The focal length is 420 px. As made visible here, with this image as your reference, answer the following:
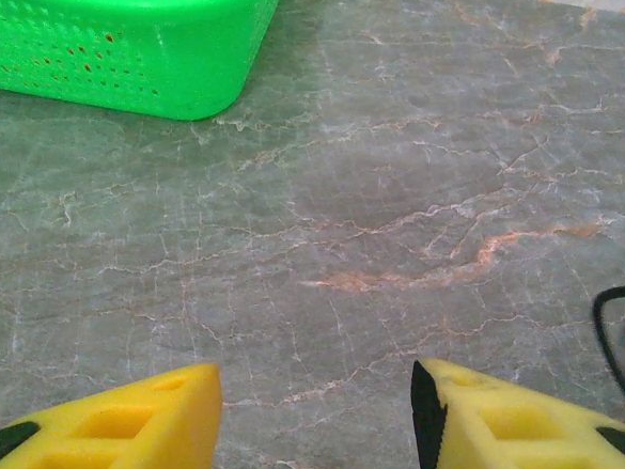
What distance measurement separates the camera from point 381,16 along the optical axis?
0.338 m

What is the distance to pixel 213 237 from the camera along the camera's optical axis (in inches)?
8.58

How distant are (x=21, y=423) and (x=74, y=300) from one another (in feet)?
0.474

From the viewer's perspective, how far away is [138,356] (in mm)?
184

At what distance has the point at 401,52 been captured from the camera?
31.3 cm

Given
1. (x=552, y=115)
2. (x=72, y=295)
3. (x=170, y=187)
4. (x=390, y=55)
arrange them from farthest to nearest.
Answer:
(x=390, y=55) → (x=552, y=115) → (x=170, y=187) → (x=72, y=295)

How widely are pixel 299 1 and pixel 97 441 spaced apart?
0.360 meters

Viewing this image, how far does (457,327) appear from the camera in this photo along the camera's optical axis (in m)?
0.200

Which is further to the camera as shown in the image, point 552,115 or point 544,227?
point 552,115

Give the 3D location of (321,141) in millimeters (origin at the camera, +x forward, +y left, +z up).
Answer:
(259, -5, 57)

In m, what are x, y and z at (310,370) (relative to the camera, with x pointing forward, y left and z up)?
(0.186, 0.001, -0.060)

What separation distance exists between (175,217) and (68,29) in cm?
9.9

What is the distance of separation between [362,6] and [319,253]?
0.784 ft

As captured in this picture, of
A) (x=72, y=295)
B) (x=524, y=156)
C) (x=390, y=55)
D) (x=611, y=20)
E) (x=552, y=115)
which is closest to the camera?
(x=72, y=295)

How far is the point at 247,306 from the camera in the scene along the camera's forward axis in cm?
20.0

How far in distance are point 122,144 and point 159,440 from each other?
0.223 metres

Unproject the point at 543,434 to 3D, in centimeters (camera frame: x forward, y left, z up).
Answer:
(6.7, -3.7, -3.2)

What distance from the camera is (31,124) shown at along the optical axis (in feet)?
0.828

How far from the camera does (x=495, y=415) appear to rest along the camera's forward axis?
0.232 feet

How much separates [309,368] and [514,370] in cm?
9.3

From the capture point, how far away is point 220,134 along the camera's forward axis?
25.7 centimetres

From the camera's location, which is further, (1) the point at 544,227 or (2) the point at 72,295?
(1) the point at 544,227

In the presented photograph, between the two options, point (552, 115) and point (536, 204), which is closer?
point (536, 204)
